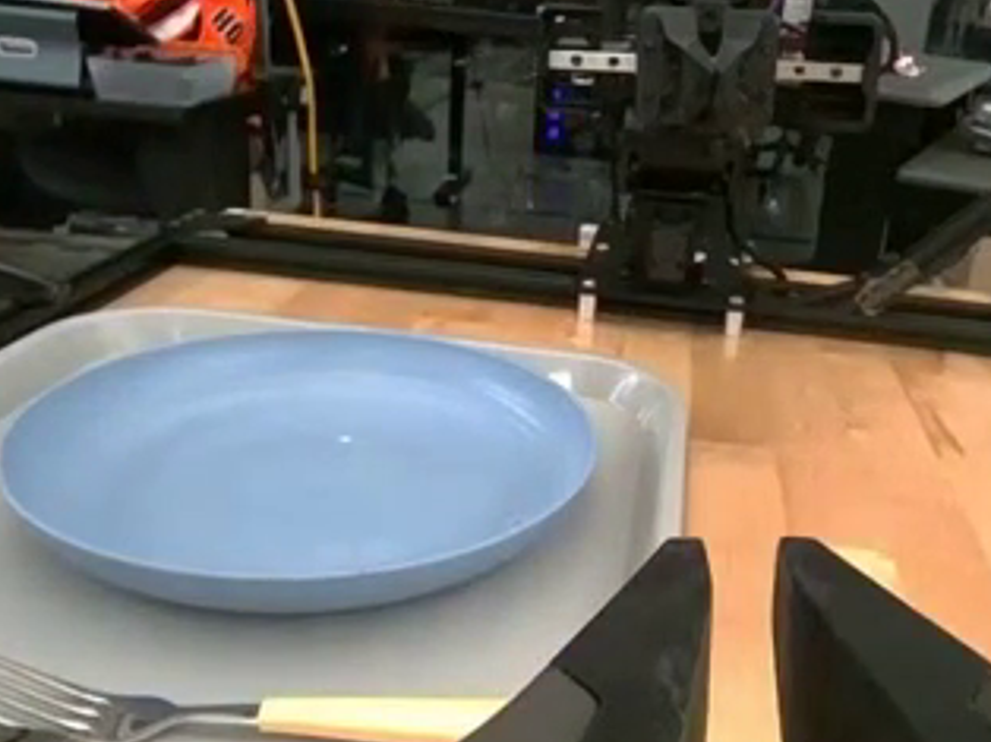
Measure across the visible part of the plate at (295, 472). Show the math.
Actual size: about 23.4 cm
Opposite edges: (1, 472), (588, 472)
Size in pixels = 588 - 1 = 587 px
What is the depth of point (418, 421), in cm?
53.7
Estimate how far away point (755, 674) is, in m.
0.383
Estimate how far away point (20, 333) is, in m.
0.580
